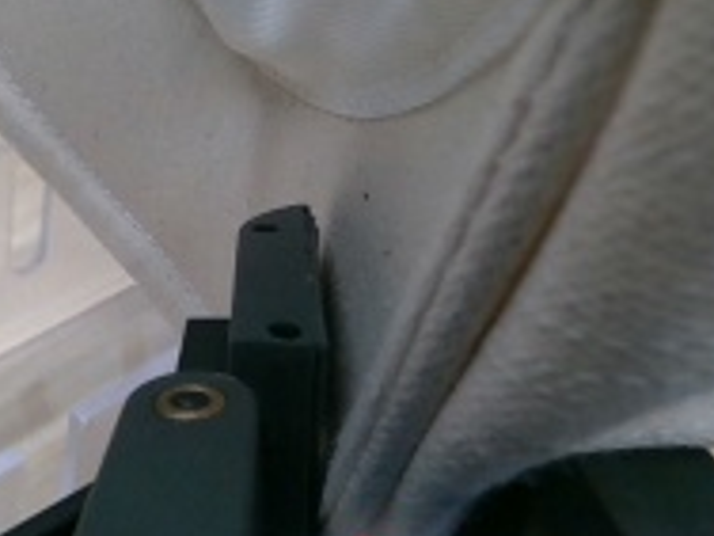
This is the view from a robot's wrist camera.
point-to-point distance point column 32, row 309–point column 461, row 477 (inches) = 6.5
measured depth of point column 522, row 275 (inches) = 2.6
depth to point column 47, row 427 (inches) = 7.9
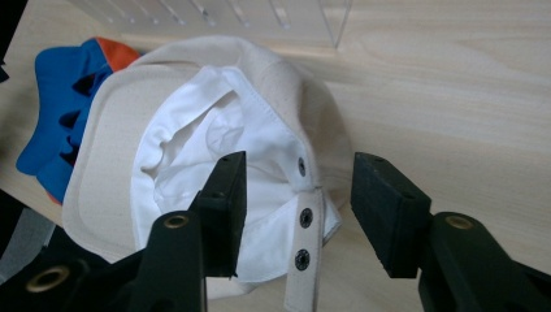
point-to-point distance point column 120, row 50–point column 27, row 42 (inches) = 11.9
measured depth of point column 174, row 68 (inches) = 9.3
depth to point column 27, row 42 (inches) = 18.0
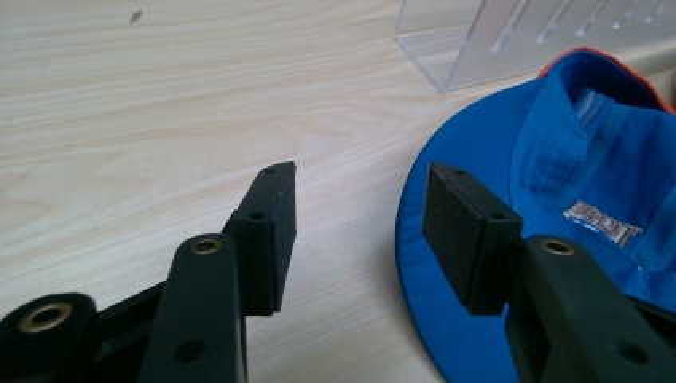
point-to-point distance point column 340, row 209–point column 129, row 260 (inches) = 3.7
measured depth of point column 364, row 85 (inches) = 8.9
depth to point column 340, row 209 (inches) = 6.7
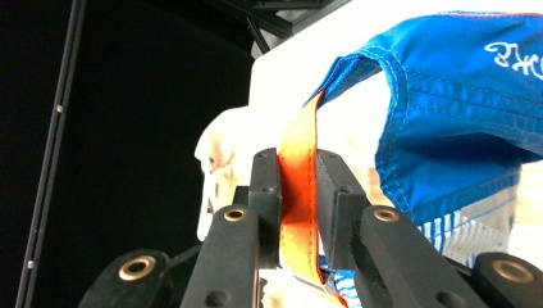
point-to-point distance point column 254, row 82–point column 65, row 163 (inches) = 32.3
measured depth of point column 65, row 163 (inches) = 40.6
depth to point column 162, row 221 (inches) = 48.6
